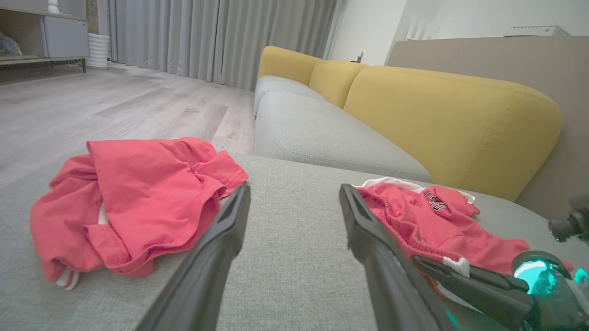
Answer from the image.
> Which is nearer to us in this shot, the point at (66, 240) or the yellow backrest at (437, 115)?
the point at (66, 240)
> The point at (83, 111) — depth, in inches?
~53.0 inches
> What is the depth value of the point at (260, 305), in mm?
~178 millimetres
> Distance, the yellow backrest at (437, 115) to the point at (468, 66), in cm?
~51.9 centimetres
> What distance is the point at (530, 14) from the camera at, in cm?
~104.9 centimetres
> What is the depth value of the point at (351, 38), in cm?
~249.3 centimetres
